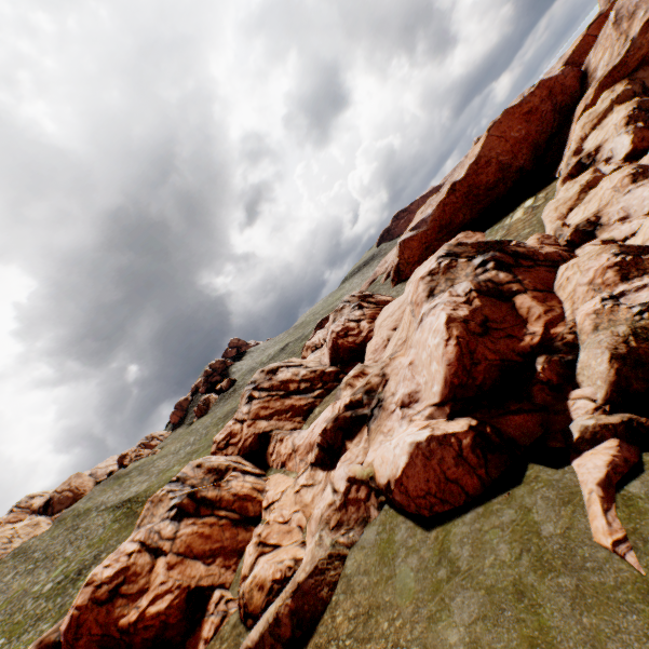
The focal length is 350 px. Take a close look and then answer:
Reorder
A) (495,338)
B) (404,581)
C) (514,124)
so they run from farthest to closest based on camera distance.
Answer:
(514,124), (495,338), (404,581)

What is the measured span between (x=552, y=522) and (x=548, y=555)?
109 cm

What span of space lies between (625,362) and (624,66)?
39.0m

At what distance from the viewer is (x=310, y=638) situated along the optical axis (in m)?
14.4

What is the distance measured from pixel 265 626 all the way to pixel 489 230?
150 feet

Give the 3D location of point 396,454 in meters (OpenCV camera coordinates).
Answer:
(3.56, 6.37, 17.07)

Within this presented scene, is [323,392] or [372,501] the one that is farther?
[323,392]

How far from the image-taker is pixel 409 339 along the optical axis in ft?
80.2

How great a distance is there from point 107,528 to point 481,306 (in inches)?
2229

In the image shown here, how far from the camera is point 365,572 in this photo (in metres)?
15.1

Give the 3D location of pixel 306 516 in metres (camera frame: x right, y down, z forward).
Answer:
(-1.15, 12.05, 21.70)

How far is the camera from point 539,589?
10.2m

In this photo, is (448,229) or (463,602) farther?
(448,229)

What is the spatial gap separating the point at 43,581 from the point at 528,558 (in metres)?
58.9

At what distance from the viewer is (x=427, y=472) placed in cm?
1545

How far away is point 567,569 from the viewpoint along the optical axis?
33.1ft

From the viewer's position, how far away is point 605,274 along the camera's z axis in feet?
50.4

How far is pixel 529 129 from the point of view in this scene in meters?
50.5

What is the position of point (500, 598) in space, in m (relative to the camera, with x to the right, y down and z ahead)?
(5.42, 8.43, 10.71)

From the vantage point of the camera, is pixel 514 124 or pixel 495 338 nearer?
pixel 495 338

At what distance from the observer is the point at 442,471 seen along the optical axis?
15.1m

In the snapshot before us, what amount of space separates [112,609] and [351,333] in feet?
103

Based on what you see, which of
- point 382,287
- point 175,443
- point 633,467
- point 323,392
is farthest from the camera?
point 175,443
